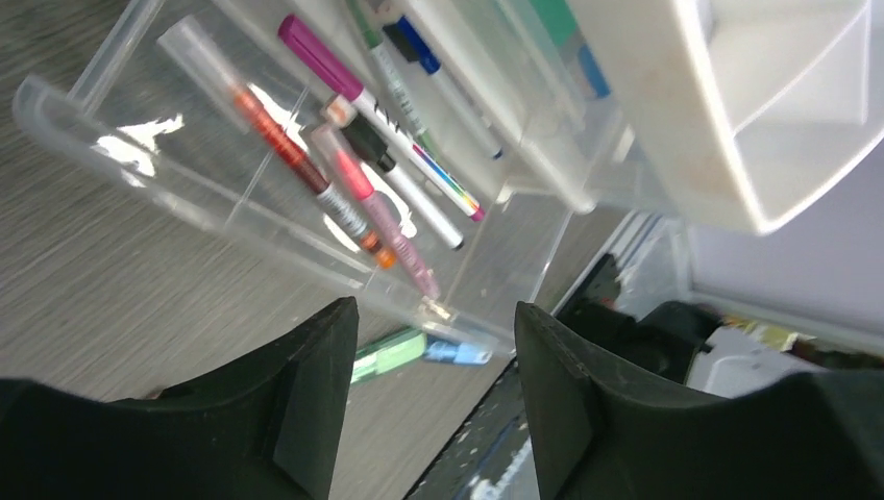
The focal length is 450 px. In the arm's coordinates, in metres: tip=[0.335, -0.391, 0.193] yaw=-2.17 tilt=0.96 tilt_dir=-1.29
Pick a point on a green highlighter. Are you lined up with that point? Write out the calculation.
Green highlighter: at (400, 348)
Where the gripper would land if lowered vertically: (247, 241)
Gap right in the image ≈ 0.108 m
Gap up in the image ≈ -0.097 m
Image right, in the arm's axes = (cos(yaw), sin(yaw)) = (cos(-2.17), sin(-2.17)) = (-0.564, -0.826)
Image up, in the arm's axes = (-sin(yaw), cos(yaw)) = (0.826, -0.564)
Move = gap right × image right + gap up × image up = 0.108 × (-0.564, -0.826) + (-0.097) × (0.826, -0.564) = (-0.141, -0.034) m
Goal = tip + move = (0.335, -0.391) + (-0.141, -0.034) = (0.194, -0.425) m
Distance to move = √((-0.141)² + (-0.034)²) = 0.145 m
Lined up (within 0.02 m)? 0.145 ≥ 0.02, so no
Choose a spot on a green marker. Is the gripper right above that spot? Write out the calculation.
Green marker: at (372, 39)
Where the gripper would land if lowered vertically: (247, 241)
Gap right in the image ≈ 0.041 m
Gap up in the image ≈ 0.108 m
Image right, in the arm's axes = (cos(yaw), sin(yaw)) = (cos(-2.17), sin(-2.17)) = (-0.564, -0.826)
Image up, in the arm's axes = (-sin(yaw), cos(yaw)) = (0.826, -0.564)
Move = gap right × image right + gap up × image up = 0.041 × (-0.564, -0.826) + 0.108 × (0.826, -0.564) = (0.066, -0.095) m
Goal = tip + move = (0.335, -0.391) + (0.066, -0.095) = (0.401, -0.486) m
Distance to move = √(0.066² + (-0.095)²) = 0.116 m
Lined up (within 0.02 m)? 0.116 ≥ 0.02, so no
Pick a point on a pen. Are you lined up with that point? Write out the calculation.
Pen: at (329, 143)
Where the gripper would land if lowered vertically: (247, 241)
Gap right in the image ≈ 0.015 m
Gap up in the image ≈ 0.056 m
Image right, in the arm's axes = (cos(yaw), sin(yaw)) = (cos(-2.17), sin(-2.17)) = (-0.564, -0.826)
Image up, in the arm's axes = (-sin(yaw), cos(yaw)) = (0.826, -0.564)
Move = gap right × image right + gap up × image up = 0.015 × (-0.564, -0.826) + 0.056 × (0.826, -0.564) = (0.038, -0.044) m
Goal = tip + move = (0.335, -0.391) + (0.038, -0.044) = (0.373, -0.435) m
Distance to move = √(0.038² + (-0.044)²) = 0.058 m
Lined up (within 0.02 m)? 0.058 ≥ 0.02, so no
